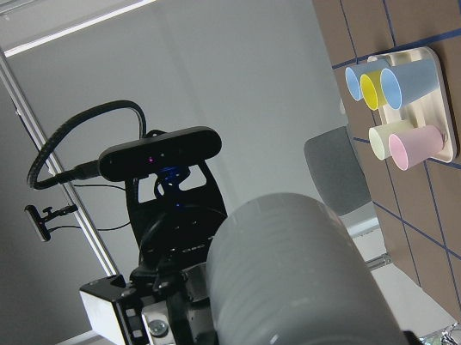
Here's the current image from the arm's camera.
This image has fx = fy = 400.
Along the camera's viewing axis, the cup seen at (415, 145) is 76 centimetres out.
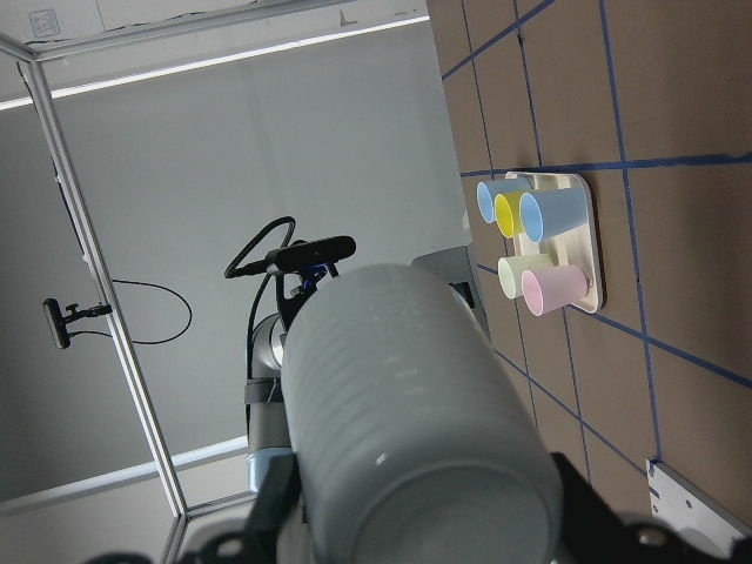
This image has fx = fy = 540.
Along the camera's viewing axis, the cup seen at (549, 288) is 85 centimetres out.
